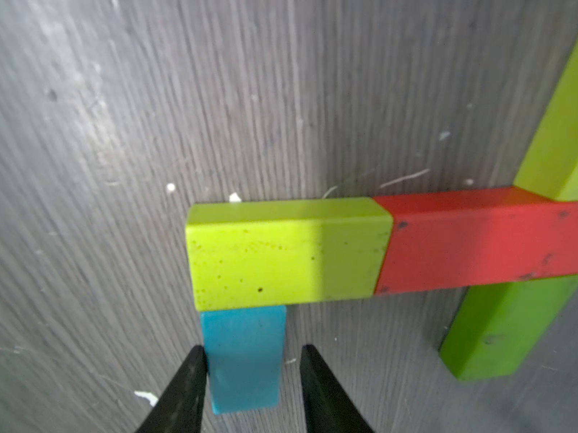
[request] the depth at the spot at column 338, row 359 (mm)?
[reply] 124
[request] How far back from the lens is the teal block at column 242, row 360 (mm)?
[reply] 86
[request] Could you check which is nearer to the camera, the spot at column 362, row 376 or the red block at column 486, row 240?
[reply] red block at column 486, row 240
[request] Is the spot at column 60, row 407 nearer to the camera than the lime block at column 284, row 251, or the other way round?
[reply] lime block at column 284, row 251
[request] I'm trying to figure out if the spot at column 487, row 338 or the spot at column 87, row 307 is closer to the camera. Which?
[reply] spot at column 87, row 307
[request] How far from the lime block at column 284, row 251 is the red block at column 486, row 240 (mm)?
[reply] 65
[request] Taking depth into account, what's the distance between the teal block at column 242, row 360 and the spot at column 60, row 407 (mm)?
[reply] 98
